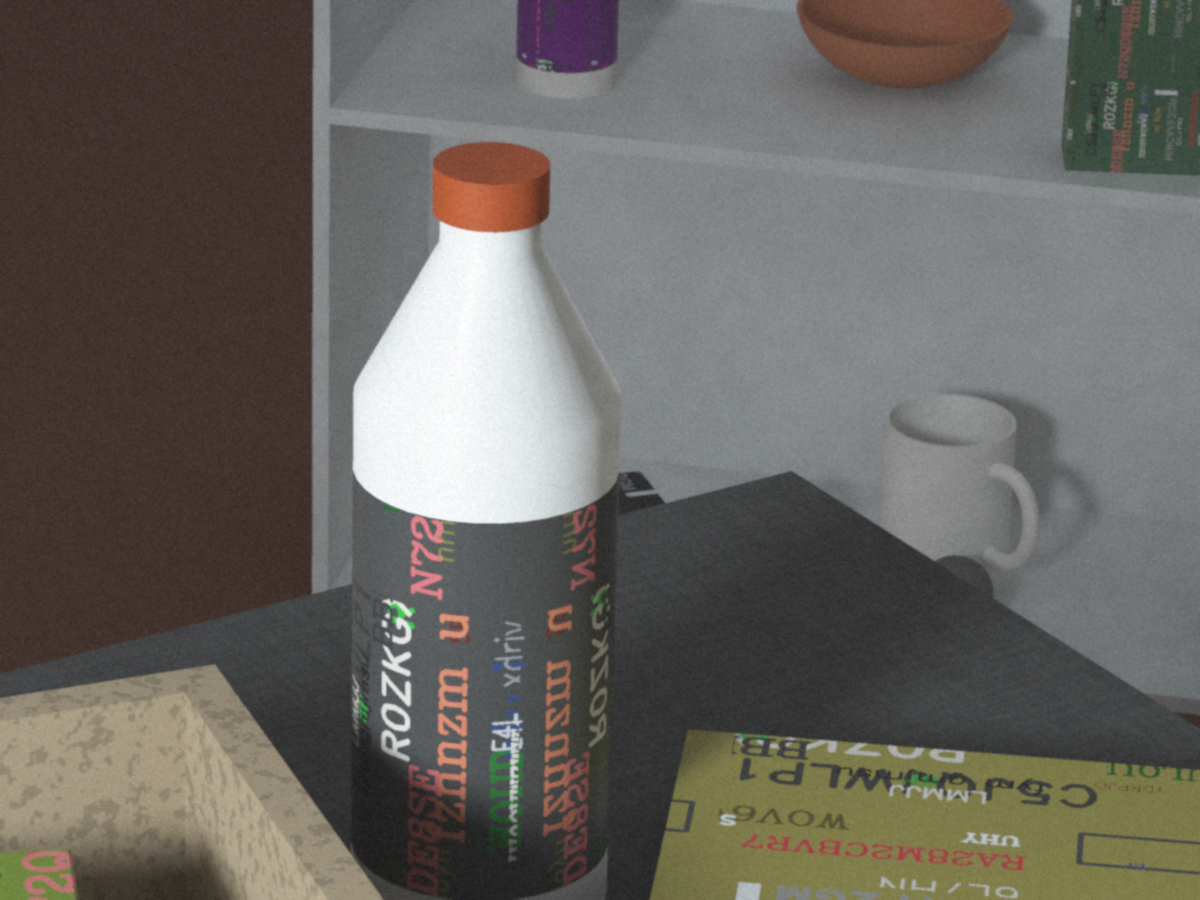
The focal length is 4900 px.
Depth reading at the bottle at <484, 562>? No need to be exact.

125 centimeters

Depth reading at the spot at <1069, 899>? No need to be exact.

129 centimeters

Depth reading at the spot at <1098, 12>? No need to be exact.

262 centimeters

Depth reading at the spot at <311, 559>? No need to be exact.

290 centimeters

Depth reading at the spot at <948, 718>? No need to be exact.

143 centimeters

Depth reading at the spot at <355, 420>? No need to be exact.

127 centimeters

From where this photo was taken, how far away is the spot at <528, 1>? No need to be exact.

272 centimeters

Checking: how far is the spot at <1044, 331> from my camera right now? No need to be exact.

293 centimeters

